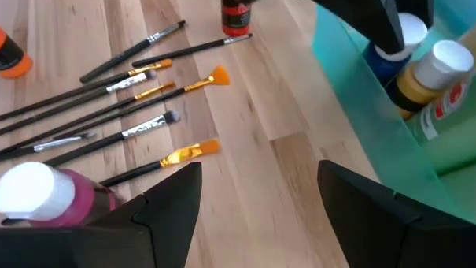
Query: As a diptych made by cutting this image in two, which panel omits the pink bottle at pixel <45, 195>, right or left?
(a) left
(b) right
Result: (b) right
Query: Would the red bottle at pixel <236, 11> need a longer hook than the pink bottle at pixel <45, 195> to pull it in to the camera?
(a) no
(b) yes
Result: (b) yes
Query: If you sort the orange bottle at pixel <7, 59> and the red bottle at pixel <236, 11> by negative x ascending, which is at index 0, the red bottle at pixel <236, 11> or the orange bottle at pixel <7, 59>?
(a) the red bottle
(b) the orange bottle
Result: (a) the red bottle
Query: Turn the picture a quarter turn counterclockwise: would the pink bottle at pixel <45, 195> be above or below the red bottle at pixel <236, 11>?
(a) below
(b) above
Result: (a) below
Query: Does the red bottle at pixel <236, 11> miss out on being the less distant of it and the pink bottle at pixel <45, 195> from the lens?
(a) yes
(b) no
Result: (a) yes
Query: If this picture were rotated 90 degrees counterclockwise, which of the orange bottle at pixel <7, 59> or the pink bottle at pixel <45, 195> would be further left?
(a) the orange bottle
(b) the pink bottle
Result: (a) the orange bottle
